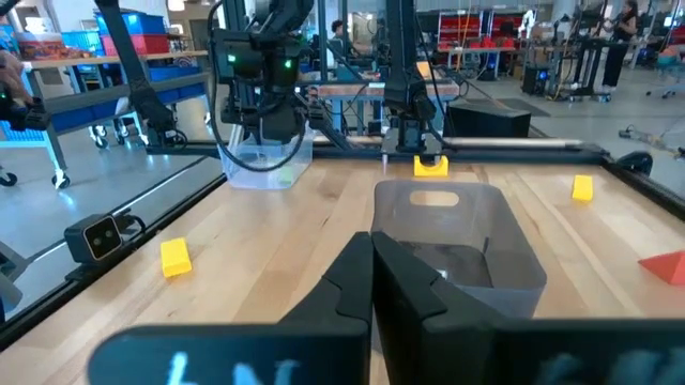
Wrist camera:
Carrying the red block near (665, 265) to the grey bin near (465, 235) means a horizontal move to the left in the frame.
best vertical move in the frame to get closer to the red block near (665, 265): down
